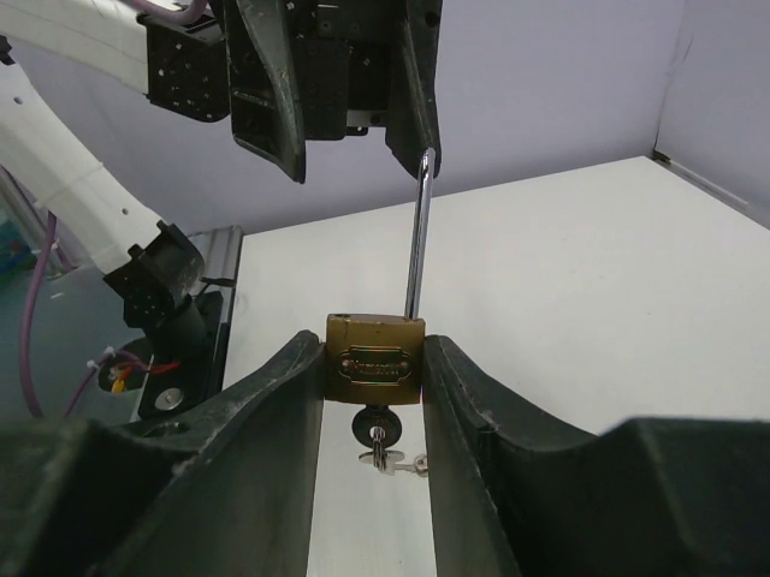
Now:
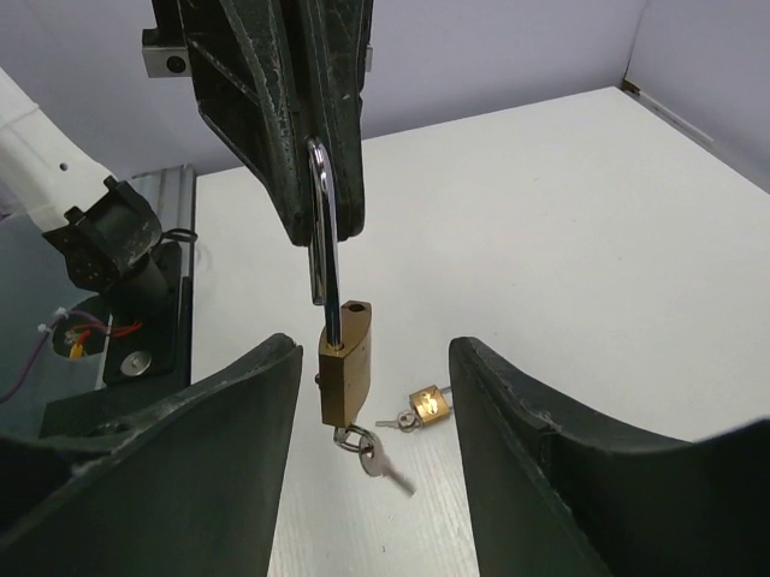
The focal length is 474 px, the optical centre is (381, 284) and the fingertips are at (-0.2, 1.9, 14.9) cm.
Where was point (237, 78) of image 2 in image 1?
[262, 99]
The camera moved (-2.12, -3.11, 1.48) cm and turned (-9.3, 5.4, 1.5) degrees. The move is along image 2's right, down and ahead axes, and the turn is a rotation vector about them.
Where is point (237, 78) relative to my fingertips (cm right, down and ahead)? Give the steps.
Match in image 1: (262, 99)
Lens distortion: small
With the camera's turn undone = (262, 99) rotated by (9.3, -5.4, -1.5) degrees = (194, 0)
Parallax in y = 0 - 78 = -78 px
Pixels from centre = 0 - 284 = -284 px
Depth = (focal length * move down - pixels from centre * move ahead) / parallax = (474 * (-3.11) - (-284) * 1.48) / (-78) = (-1474.14 - (-420.32)) / (-78) = -1053.82 / (-78) = 13.5 cm
Right of the camera = (x - centre x) * depth / focal length = (237 - 381) * 13.5 / 474 = -4.1 cm
Down from the camera = (y - centre y) * depth / focal length = (78 - 284) * 13.5 / 474 = -5.9 cm
From the fingertips = (right, down, depth) - fingertips = (-4.1, -5.9, 13.5) - (-0.2, 1.9, 14.9) = (-3.9, -7.8, -1.4) cm
Is that point where the fingertips would close? no
